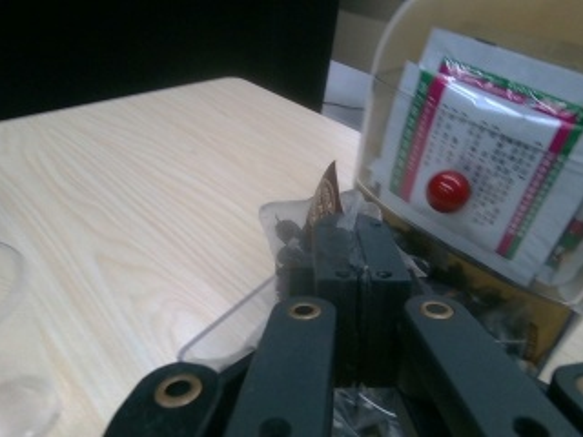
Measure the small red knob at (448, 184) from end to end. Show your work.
Actual span: about 1.7 cm
Edge pixels: (448, 170), (448, 212)
Span in pixels = 212 - 170 = 42 px
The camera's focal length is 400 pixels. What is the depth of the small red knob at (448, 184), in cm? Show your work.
Distance = focal length * actual span / span in pixels = 400 * 1.7 / 42 = 16.2 cm
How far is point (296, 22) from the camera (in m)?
1.19
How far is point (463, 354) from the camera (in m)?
0.06
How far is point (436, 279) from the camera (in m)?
0.22
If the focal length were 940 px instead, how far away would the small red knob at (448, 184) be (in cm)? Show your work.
Distance = focal length * actual span / span in pixels = 940 * 1.7 / 42 = 38.0 cm
